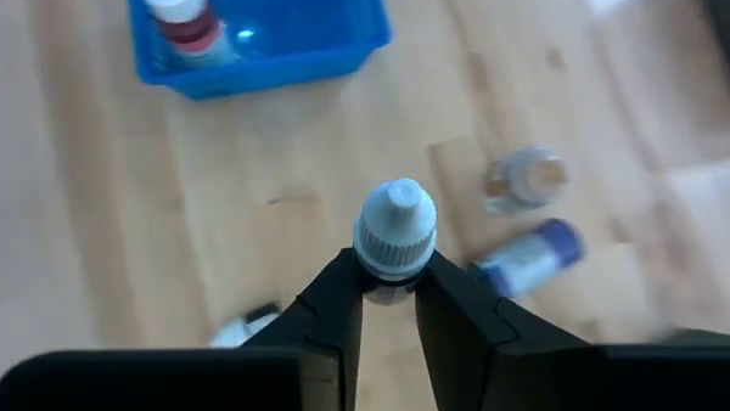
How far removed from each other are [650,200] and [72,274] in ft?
1.387

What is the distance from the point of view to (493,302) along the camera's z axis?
0.073 meters

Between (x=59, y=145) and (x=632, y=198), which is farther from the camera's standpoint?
(x=632, y=198)

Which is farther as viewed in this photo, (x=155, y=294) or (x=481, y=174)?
(x=481, y=174)

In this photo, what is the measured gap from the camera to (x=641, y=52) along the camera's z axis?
1.080 feet

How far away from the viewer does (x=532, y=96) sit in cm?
31.3

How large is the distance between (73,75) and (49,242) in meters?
0.120

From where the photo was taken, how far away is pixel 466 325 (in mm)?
69

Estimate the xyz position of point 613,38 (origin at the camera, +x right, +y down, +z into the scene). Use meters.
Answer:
(0.207, -0.139, 0.329)

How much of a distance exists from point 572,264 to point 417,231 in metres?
0.232

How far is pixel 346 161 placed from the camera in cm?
29.0

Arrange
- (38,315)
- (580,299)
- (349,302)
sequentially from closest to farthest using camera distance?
(349,302) → (38,315) → (580,299)

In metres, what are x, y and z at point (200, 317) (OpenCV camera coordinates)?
(-0.110, 0.075, 0.262)

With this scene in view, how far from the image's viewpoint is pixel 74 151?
27.0 centimetres

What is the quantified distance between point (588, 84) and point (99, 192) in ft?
1.239

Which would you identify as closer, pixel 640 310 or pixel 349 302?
pixel 349 302

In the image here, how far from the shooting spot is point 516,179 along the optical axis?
0.247m

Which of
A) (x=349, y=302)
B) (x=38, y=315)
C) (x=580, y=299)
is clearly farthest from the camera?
(x=580, y=299)

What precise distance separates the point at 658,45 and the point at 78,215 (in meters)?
0.468

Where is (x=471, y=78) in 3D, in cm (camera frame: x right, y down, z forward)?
(8.3, -10.0, 31.0)

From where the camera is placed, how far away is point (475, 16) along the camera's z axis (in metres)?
0.319

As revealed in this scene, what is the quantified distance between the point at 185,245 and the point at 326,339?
23.9 centimetres

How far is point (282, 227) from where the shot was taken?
0.277 meters
